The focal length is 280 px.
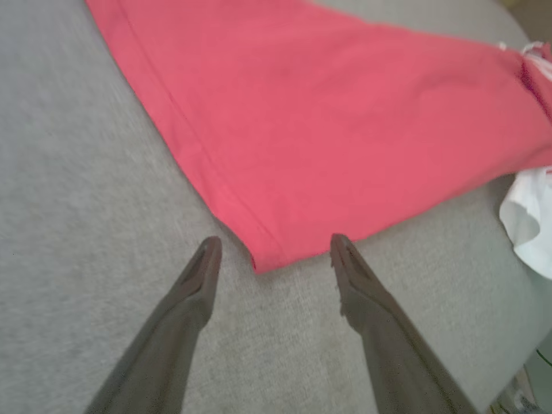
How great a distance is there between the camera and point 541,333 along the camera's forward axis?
0.291 meters

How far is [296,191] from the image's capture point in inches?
6.30

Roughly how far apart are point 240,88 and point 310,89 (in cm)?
4.5

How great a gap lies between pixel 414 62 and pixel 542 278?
28.0cm

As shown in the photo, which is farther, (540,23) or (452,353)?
(540,23)

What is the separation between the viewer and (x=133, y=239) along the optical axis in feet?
0.422

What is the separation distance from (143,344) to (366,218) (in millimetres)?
140

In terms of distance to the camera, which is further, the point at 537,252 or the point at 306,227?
the point at 537,252

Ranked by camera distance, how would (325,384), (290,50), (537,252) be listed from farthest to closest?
(537,252), (290,50), (325,384)

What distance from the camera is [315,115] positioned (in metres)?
0.175

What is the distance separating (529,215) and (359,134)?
180 mm

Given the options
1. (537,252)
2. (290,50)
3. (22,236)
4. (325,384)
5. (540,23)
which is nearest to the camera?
(22,236)

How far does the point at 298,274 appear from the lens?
0.522ft

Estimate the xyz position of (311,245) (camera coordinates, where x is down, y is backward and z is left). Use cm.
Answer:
(2.1, -15.4, -2.0)

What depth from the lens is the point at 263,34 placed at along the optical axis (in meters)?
0.171

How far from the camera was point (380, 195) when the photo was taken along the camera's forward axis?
17.7 cm

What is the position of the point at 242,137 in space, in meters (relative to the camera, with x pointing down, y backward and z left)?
(-0.038, -0.155, 0.018)

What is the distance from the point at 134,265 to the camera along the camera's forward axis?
0.126 metres

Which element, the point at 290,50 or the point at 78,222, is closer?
the point at 78,222

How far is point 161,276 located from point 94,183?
5.3cm

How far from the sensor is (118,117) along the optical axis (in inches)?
5.51

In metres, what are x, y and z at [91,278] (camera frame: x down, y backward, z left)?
(0.031, -0.118, 0.080)

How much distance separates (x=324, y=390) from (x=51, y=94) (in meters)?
0.208
